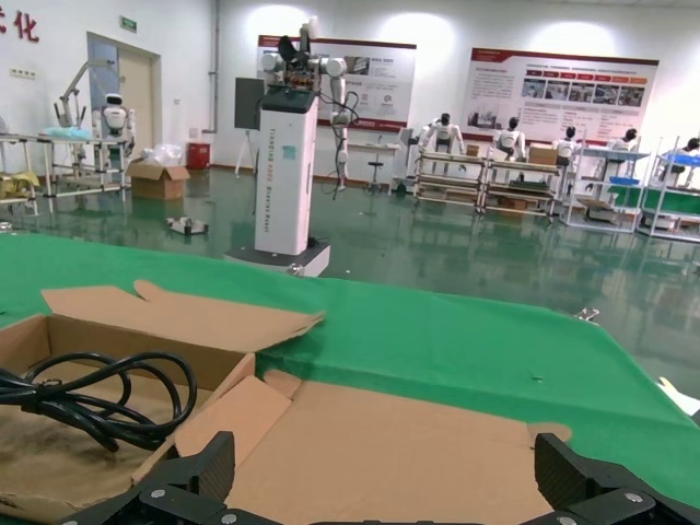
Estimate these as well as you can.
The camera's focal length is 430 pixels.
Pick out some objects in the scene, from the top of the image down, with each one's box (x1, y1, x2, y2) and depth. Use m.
- green exit sign: [119, 16, 137, 33]; 5.641 m
- white humanoid robot: [226, 20, 357, 277]; 2.416 m
- wall poster board: [257, 35, 417, 132]; 6.497 m
- wall poster board: [463, 48, 658, 143]; 6.164 m
- white humanoid robot: [92, 93, 136, 170]; 5.319 m
- white humanoid robot: [419, 113, 466, 175]; 6.370 m
- white humanoid robot: [492, 117, 526, 161]; 6.193 m
- white humanoid robot: [552, 126, 580, 196]; 5.903 m
- white metal rack: [0, 135, 38, 215]; 4.001 m
- white metal rack: [637, 138, 700, 243]; 5.658 m
- white metal rack: [561, 139, 651, 233]; 6.010 m
- red box: [187, 142, 210, 170]; 6.900 m
- brown cardboard box: [528, 147, 557, 165]; 6.082 m
- white metal rack: [412, 152, 487, 212]; 6.570 m
- brown cardboard box: [126, 160, 190, 200]; 5.143 m
- brown cardboard box: [0, 281, 323, 523]; 0.328 m
- open cardboard box: [0, 282, 556, 525]; 0.349 m
- coiled black cable: [0, 352, 197, 452]; 0.341 m

